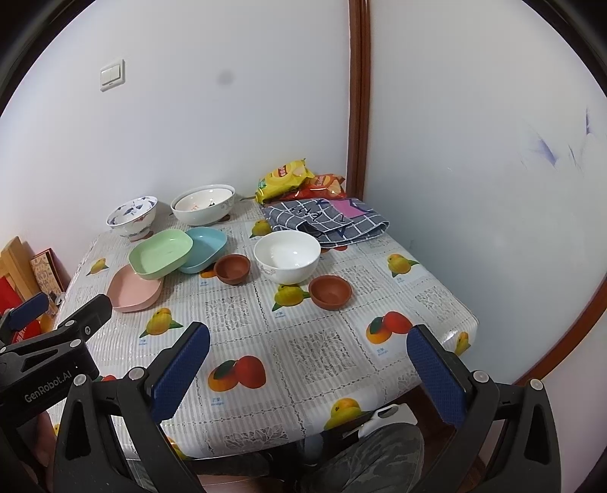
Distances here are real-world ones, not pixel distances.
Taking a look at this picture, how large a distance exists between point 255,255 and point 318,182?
0.382m

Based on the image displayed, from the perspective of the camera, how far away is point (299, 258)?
1.508ft

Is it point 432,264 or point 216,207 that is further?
point 432,264

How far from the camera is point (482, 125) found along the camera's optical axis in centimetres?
33.4

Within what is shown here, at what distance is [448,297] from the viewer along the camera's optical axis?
40.5 centimetres

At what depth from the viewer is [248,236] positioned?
0.562m

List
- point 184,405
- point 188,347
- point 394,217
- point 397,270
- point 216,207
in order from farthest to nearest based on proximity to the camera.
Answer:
1. point 394,217
2. point 216,207
3. point 397,270
4. point 184,405
5. point 188,347

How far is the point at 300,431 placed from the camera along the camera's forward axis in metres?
0.233

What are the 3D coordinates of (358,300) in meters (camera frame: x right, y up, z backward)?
(0.088, -0.073, -0.402)

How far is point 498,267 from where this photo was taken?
394mm

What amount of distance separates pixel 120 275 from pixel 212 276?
233 millimetres

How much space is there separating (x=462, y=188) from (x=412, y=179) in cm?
17.6

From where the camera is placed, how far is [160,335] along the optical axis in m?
0.322

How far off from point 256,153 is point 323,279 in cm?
51.5

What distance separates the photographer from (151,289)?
1.275ft

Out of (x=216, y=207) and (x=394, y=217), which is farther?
(x=394, y=217)

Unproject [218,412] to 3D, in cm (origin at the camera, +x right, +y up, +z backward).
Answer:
(-11.6, -19.9, -23.8)
